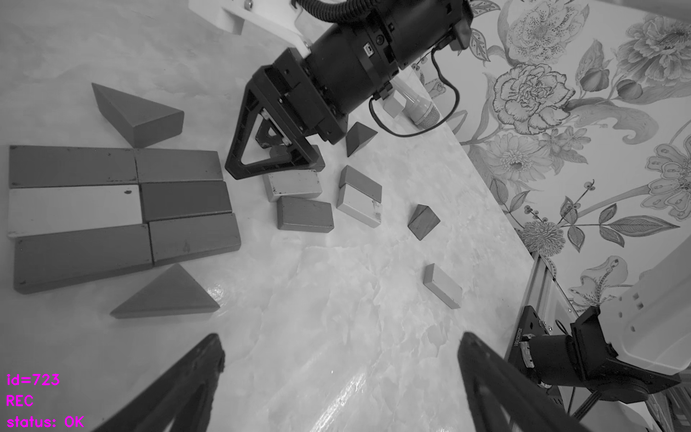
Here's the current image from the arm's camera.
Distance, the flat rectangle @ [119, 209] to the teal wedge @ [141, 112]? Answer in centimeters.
7
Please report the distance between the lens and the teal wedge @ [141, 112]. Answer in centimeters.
19
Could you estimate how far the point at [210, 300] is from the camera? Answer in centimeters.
16
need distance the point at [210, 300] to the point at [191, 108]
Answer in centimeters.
19
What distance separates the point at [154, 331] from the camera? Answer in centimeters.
16
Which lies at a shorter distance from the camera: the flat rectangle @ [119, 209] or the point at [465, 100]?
flat rectangle @ [119, 209]
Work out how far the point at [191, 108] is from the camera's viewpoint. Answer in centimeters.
25
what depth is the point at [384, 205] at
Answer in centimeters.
35
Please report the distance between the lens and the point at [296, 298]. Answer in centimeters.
23
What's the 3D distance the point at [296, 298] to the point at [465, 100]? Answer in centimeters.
64
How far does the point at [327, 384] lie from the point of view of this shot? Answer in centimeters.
21
